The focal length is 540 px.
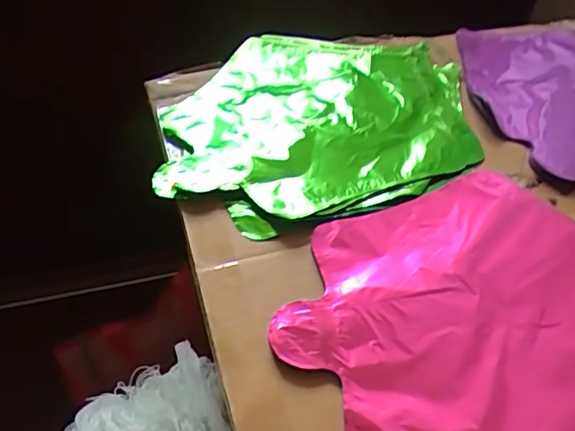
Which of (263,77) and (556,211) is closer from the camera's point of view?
(556,211)

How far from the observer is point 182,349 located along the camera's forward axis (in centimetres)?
56.1

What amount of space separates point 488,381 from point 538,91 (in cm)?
33.2

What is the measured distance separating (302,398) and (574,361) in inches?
6.37

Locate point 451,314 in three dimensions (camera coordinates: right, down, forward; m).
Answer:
(0.101, 0.061, 0.330)

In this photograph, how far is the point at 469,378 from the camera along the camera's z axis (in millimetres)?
303

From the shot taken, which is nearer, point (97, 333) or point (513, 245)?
point (513, 245)

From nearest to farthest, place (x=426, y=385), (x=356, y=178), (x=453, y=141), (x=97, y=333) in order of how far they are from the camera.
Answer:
1. (x=426, y=385)
2. (x=356, y=178)
3. (x=453, y=141)
4. (x=97, y=333)

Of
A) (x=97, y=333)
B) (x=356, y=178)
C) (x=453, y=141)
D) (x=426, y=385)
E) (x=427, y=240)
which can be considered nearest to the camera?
(x=426, y=385)

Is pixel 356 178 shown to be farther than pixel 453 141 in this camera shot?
No

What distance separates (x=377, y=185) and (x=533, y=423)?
0.191 meters

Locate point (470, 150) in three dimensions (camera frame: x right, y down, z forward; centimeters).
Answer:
(15.3, -5.4, 44.8)

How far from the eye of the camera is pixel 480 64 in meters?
0.560

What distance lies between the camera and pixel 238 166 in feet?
1.373

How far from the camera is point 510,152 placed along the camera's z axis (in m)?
0.453

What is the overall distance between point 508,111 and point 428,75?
8.8 centimetres

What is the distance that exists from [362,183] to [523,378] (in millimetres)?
173

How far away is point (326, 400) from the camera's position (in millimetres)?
293

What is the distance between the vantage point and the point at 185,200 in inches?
15.27

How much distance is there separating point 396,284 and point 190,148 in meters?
0.203

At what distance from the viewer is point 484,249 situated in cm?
36.7

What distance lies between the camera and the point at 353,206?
0.394m

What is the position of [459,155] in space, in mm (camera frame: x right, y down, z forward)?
(140, -49, 439)
